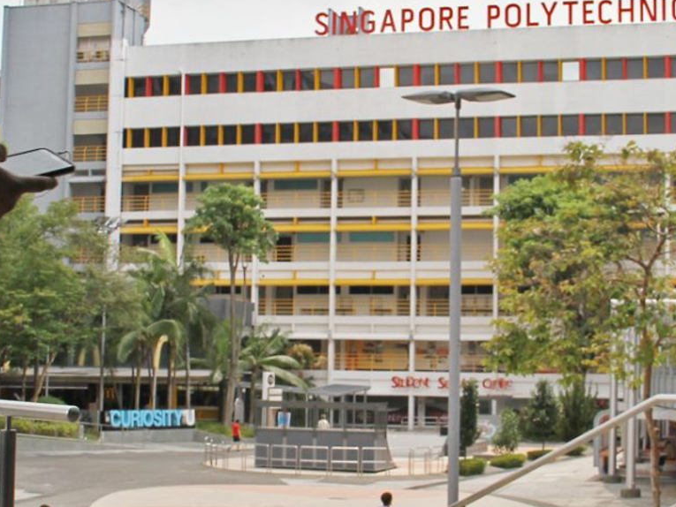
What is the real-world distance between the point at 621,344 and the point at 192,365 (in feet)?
111

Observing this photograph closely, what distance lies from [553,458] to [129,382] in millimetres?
60651

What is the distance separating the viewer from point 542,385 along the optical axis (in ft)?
154

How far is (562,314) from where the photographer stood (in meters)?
32.1

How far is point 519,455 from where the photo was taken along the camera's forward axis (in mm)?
45014

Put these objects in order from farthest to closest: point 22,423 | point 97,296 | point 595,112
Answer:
point 595,112
point 97,296
point 22,423

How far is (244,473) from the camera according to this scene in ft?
133

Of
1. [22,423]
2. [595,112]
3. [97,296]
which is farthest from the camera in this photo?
[595,112]

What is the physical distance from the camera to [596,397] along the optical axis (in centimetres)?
5626

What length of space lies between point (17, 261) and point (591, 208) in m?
28.2

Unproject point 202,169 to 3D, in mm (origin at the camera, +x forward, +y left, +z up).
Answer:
(68889, 7132, 4478)

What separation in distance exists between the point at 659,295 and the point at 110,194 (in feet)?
148

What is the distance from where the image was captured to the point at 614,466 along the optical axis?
32659 millimetres

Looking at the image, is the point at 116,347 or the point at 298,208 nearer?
the point at 116,347

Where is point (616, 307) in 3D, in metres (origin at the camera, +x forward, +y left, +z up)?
(29.12, -6.31, -1.23)

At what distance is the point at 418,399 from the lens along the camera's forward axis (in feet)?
213

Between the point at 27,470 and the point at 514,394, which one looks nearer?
the point at 27,470

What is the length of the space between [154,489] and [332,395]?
24.7 meters

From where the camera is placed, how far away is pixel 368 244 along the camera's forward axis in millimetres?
67018

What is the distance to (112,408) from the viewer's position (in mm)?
62923

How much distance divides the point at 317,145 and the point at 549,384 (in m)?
20.4

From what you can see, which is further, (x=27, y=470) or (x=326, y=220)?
(x=326, y=220)

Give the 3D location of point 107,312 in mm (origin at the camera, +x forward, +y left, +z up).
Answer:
(53940, 9464, -2404)
